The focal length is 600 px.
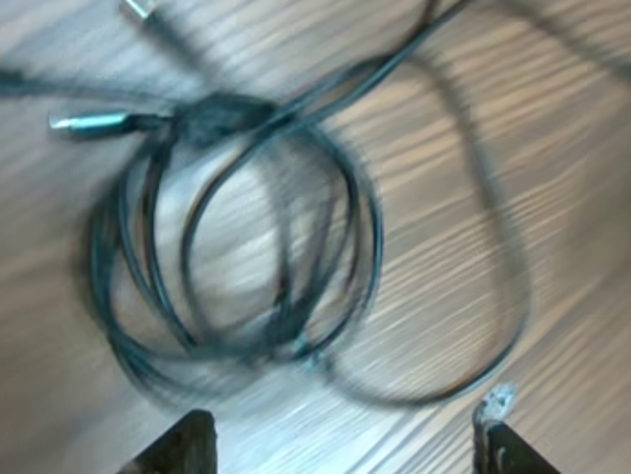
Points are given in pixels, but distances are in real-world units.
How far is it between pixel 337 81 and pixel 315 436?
0.596 feet

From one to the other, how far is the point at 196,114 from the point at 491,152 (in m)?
0.161

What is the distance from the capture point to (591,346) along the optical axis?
364 mm

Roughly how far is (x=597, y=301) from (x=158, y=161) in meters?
0.274

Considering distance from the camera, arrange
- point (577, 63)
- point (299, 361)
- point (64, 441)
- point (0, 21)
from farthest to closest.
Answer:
point (577, 63)
point (299, 361)
point (64, 441)
point (0, 21)

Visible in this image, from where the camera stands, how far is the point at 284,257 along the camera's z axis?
0.294m

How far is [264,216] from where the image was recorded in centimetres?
28.9

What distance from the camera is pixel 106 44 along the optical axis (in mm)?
260

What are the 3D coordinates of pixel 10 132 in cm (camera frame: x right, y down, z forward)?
(-12.5, -4.3, 25.2)

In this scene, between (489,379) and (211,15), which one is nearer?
(211,15)

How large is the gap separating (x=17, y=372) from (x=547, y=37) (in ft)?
1.050

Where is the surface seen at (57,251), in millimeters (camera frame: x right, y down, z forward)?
(-110, 6, 262)

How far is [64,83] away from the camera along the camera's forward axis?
0.257 meters

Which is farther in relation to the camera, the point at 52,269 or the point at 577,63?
the point at 577,63

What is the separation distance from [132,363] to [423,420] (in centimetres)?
16.0

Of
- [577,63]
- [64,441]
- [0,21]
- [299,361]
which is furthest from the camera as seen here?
[577,63]

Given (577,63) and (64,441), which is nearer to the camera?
(64,441)

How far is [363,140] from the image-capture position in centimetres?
30.2

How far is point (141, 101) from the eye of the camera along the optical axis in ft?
0.875

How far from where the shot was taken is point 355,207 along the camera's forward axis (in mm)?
304

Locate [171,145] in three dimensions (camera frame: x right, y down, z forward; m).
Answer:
(-0.065, -0.041, 0.273)

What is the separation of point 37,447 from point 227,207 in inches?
5.28

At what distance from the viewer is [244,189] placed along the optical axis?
0.934 feet
